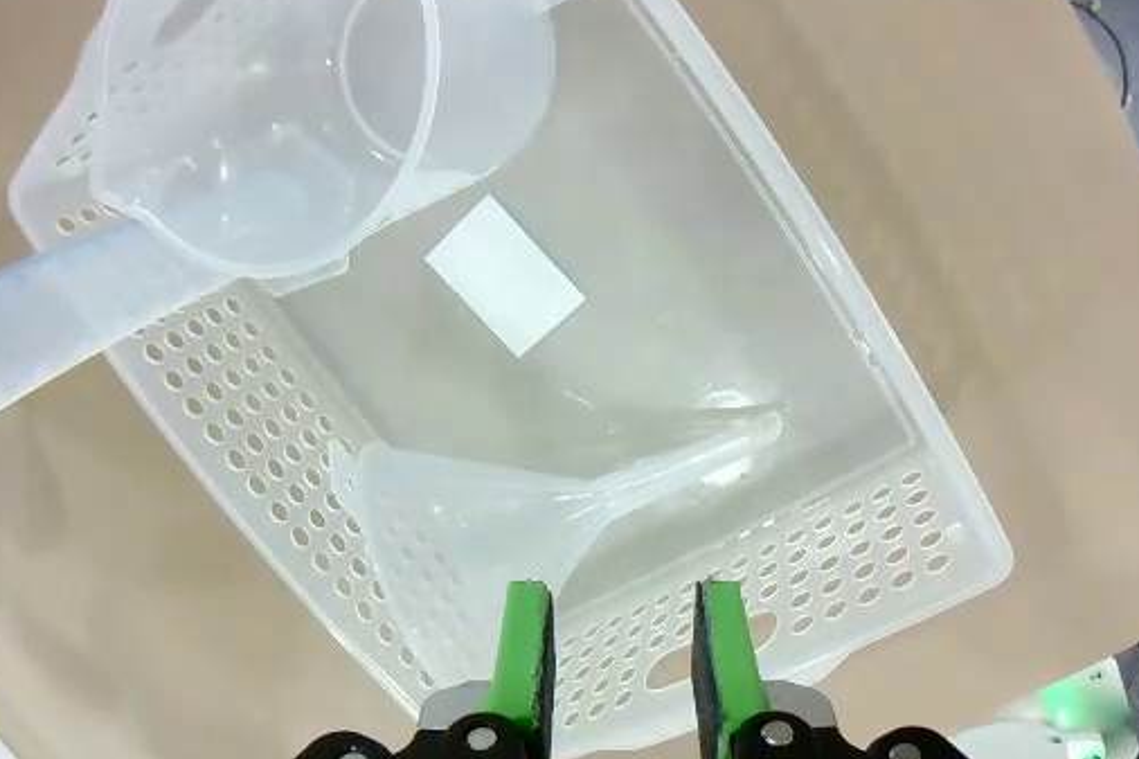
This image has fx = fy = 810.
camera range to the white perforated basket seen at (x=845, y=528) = 10.9in
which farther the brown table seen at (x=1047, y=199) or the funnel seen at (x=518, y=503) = the funnel
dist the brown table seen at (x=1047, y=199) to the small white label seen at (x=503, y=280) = 7.7in
